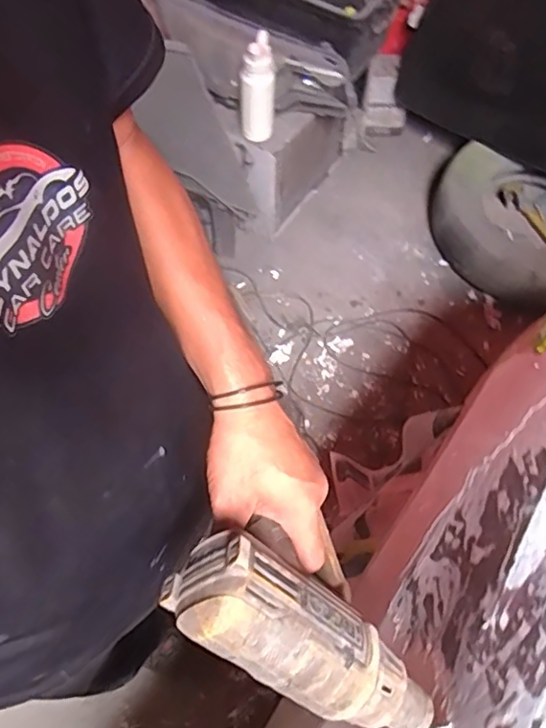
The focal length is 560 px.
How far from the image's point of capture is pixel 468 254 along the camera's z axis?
5.648ft

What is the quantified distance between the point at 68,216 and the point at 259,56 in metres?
1.297

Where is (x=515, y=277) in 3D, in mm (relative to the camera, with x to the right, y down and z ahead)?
(699, -249, 1611)

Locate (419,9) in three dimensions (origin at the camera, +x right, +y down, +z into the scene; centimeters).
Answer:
(47.1, -114.3, 180.3)

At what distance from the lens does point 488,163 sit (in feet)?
6.068

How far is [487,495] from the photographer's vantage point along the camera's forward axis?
0.637 metres

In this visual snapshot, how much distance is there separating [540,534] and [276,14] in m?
1.464

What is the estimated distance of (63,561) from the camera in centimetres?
34.3

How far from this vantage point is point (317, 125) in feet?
5.508

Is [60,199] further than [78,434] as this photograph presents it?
No

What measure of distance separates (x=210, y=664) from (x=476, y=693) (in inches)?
38.67

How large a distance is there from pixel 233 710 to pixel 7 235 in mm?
1275

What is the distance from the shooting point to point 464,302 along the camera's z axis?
70.32 inches

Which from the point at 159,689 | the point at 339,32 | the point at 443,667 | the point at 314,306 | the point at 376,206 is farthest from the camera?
the point at 376,206

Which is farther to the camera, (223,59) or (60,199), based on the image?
(223,59)

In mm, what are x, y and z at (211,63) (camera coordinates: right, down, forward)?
(-168, -815, 1519)

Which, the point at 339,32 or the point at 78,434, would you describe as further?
the point at 339,32

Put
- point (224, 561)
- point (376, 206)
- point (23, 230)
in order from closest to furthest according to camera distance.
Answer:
1. point (23, 230)
2. point (224, 561)
3. point (376, 206)

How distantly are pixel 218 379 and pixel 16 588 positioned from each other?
18.2 cm

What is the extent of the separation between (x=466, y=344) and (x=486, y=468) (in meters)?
1.099

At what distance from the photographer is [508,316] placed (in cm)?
171.6

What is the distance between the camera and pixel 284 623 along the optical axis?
346 millimetres

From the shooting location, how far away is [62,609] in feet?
1.207
